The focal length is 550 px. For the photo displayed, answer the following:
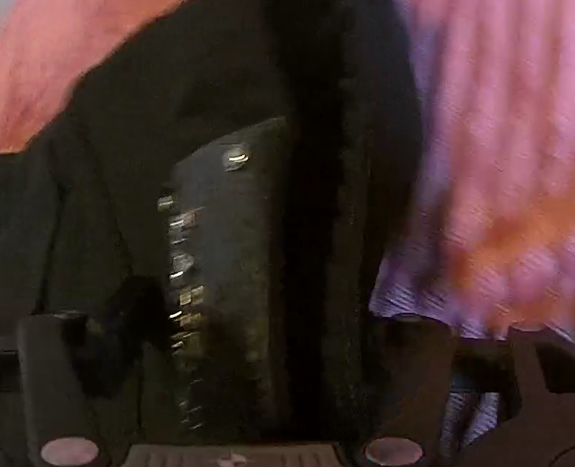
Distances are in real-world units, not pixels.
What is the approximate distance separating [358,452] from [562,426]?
0.091 feet

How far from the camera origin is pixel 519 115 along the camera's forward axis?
14.1 cm

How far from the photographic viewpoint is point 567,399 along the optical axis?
6.9 cm

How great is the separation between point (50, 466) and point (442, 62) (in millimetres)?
153

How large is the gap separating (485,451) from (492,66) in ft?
0.399

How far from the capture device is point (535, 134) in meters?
0.137

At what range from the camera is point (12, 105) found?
0.444 m

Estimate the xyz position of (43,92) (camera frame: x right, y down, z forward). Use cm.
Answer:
(-19.2, -11.0, 39.7)

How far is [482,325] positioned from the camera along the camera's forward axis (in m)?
0.141

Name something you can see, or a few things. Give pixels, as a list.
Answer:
- label (219, 238)

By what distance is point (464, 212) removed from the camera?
0.149 m

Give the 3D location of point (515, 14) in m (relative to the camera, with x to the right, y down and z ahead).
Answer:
(0.070, -0.063, 0.146)

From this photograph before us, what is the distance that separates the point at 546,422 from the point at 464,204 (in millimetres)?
92

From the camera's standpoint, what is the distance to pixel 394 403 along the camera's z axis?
0.072 metres

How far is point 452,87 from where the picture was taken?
0.521 feet
